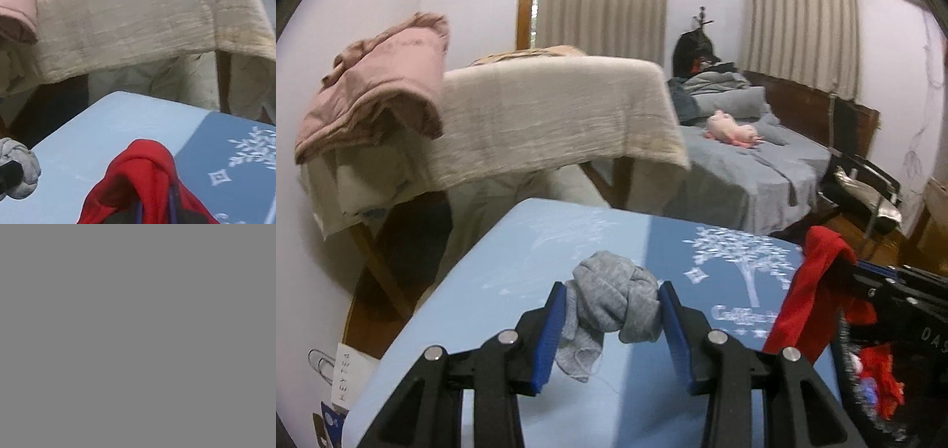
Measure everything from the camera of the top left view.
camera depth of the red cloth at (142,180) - 109 mm
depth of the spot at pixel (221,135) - 418 mm
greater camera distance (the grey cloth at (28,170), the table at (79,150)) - the table
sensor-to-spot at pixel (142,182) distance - 108 mm
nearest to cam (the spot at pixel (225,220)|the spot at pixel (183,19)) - the spot at pixel (225,220)
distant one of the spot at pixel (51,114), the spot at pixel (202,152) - the spot at pixel (51,114)
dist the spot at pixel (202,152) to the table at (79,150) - 224 mm
